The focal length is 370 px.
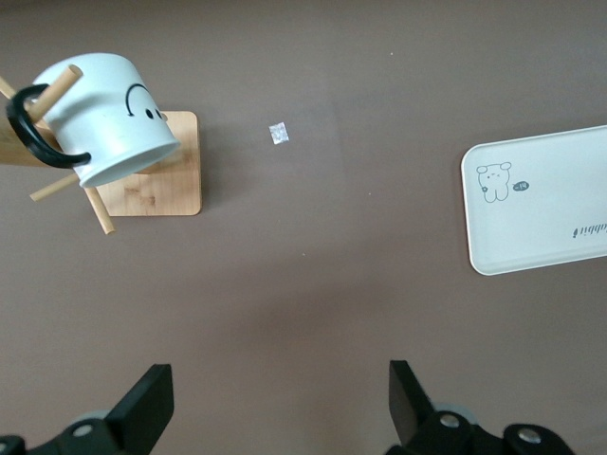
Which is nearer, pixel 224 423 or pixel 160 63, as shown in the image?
pixel 160 63

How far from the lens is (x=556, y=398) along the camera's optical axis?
0.664 metres

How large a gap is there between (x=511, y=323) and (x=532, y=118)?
35.1 centimetres

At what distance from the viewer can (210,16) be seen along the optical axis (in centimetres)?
55.2

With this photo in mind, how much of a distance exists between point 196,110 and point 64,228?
283 mm

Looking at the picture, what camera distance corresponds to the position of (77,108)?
0.932 feet

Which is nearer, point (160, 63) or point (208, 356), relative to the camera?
point (160, 63)

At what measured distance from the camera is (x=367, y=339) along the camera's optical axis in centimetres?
63.1

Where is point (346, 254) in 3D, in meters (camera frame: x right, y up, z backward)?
(0.066, -0.038, -0.610)

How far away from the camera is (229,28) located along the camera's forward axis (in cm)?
55.6

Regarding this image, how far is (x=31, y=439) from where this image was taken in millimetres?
622

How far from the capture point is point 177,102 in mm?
566

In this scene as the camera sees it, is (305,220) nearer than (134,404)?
No

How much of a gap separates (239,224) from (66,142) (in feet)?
1.049

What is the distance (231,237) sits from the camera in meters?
0.596

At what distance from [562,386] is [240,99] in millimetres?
755

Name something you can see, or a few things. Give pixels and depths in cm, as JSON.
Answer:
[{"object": "small scrap", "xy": [279, 134], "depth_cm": 57.9}]

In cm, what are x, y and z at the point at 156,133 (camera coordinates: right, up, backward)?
(-12.6, 8.2, -30.5)
